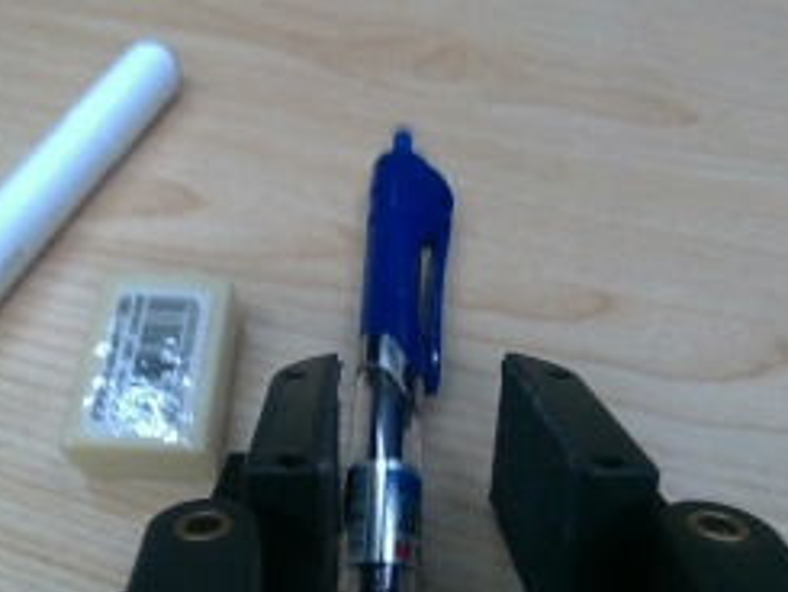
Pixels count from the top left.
> Give me the width of the small eraser, please. Answer in inches. Roughly is fine. Digits only.
1
> If I'm looking through this camera, how far away is the small eraser, in inches? Roughly is fine. Digits only.
4
